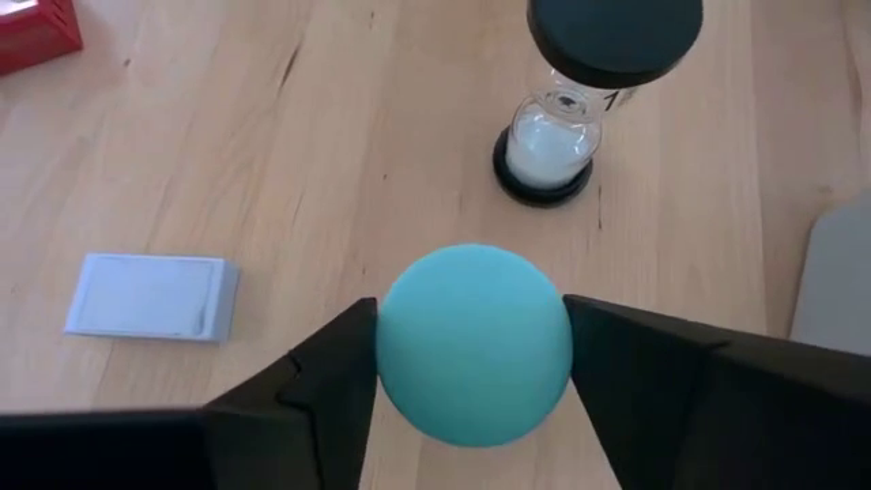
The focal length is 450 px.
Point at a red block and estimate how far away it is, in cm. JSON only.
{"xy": [41, 36], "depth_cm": 22.5}
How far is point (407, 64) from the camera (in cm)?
23.1
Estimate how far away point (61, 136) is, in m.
0.224
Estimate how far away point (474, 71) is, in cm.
22.9
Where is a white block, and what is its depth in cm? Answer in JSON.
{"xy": [155, 297], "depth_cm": 18.3}
